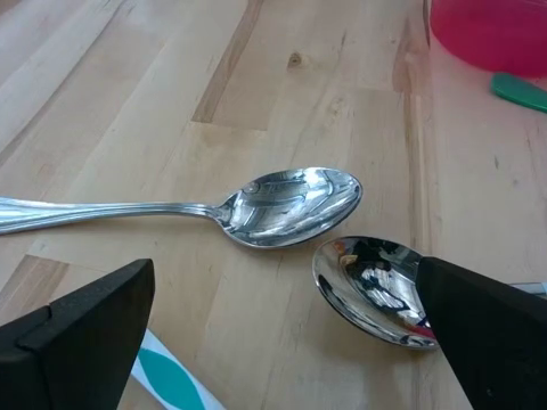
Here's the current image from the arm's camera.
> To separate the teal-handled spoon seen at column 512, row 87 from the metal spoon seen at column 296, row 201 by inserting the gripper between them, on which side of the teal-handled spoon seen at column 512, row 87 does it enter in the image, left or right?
Left.
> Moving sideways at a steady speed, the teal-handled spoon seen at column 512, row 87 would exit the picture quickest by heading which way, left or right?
Right.
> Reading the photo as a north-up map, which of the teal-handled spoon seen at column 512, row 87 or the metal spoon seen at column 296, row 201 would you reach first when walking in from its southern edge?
The metal spoon.
